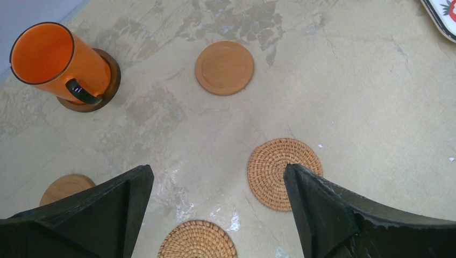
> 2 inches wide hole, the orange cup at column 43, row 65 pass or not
No
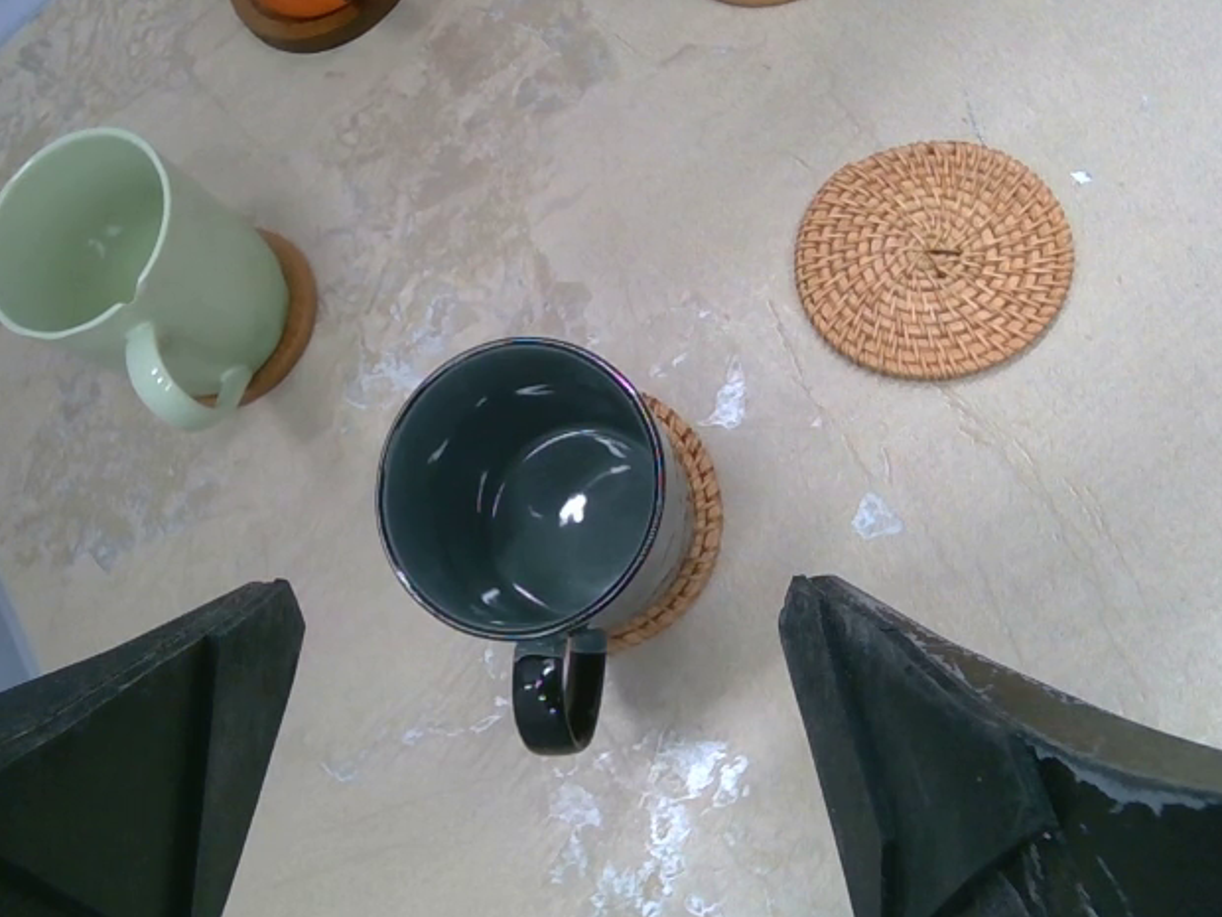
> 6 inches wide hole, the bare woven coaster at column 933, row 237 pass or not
Yes
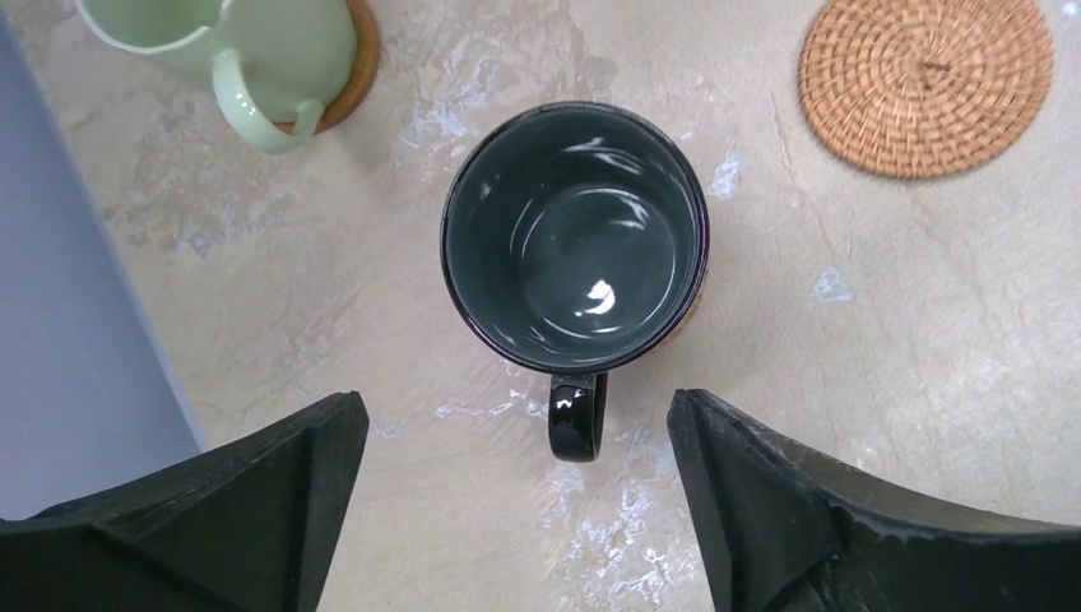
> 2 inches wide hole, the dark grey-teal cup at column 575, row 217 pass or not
No
